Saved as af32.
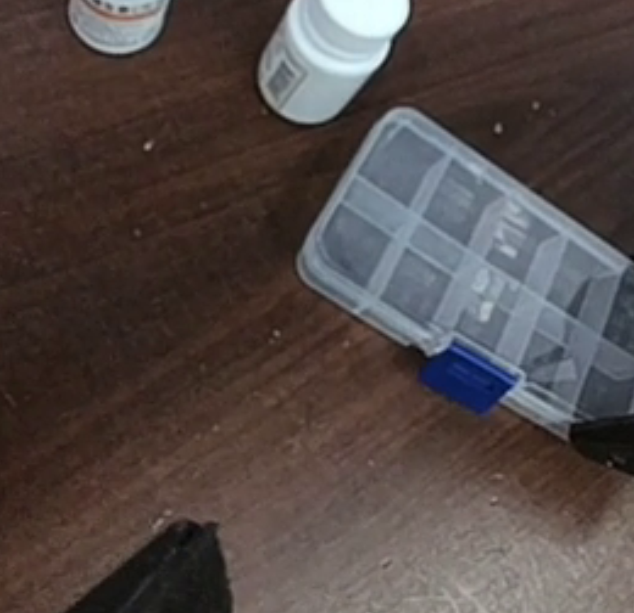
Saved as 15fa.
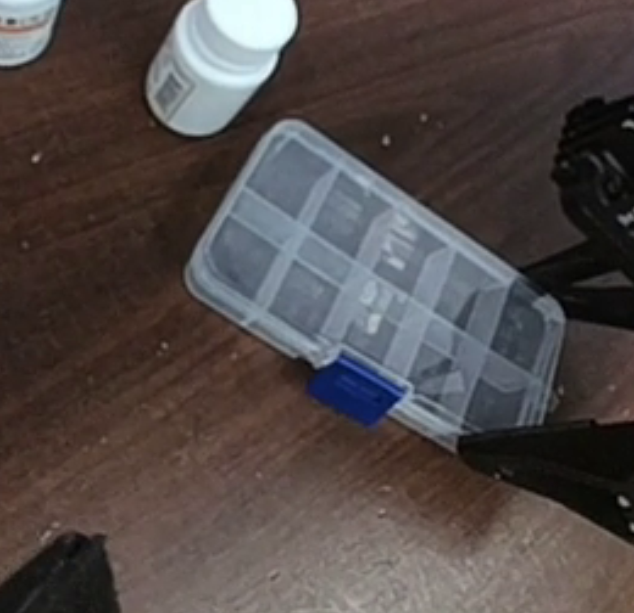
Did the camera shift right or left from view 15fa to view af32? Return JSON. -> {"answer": "left"}
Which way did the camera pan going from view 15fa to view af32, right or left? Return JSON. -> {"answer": "left"}
